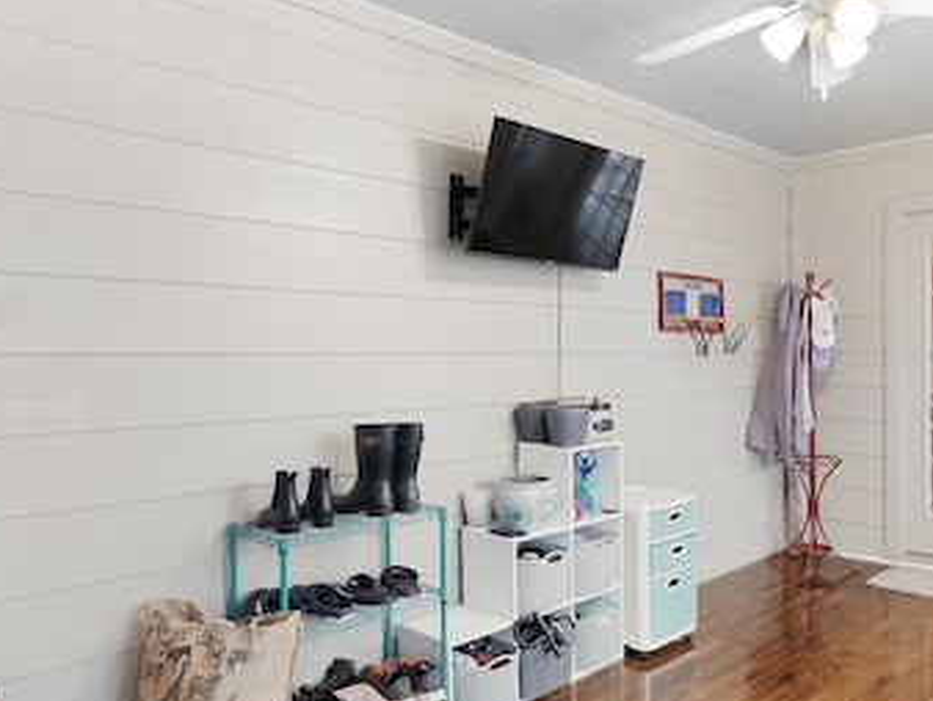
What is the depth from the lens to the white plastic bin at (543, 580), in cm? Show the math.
Opposite edges: (541, 547), (541, 613)
Real span across the view ≈ 25.8 cm
Apparent span = 613 - 547 = 66 px
Focal length ≈ 810 px
Distance = focal length · real span / apparent span = 810 · 25.8 / 66 = 316.6 cm
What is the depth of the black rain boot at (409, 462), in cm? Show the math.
Opposite edges: (410, 422), (404, 513)
Real span across the view ≈ 30.3 cm
Apparent span = √((410 - 404)² + (513 - 422)²) = 91 px
Distance = focal length · real span / apparent span = 810 · 30.3 / 91 = 269.7 cm
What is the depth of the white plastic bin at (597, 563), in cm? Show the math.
Opposite edges: (594, 529), (594, 594)
Real span across the view ≈ 27.3 cm
Apparent span = 594 - 529 = 65 px
Distance = focal length · real span / apparent span = 810 · 27.3 / 65 = 340.2 cm
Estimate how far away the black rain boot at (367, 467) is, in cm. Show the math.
Opposite edges: (367, 423), (363, 514)
Real span across the view ≈ 29.6 cm
Apparent span = √((367 - 363)² + (514 - 423)²) = 91 px
Distance = focal length · real span / apparent span = 810 · 29.6 / 91 = 263.5 cm
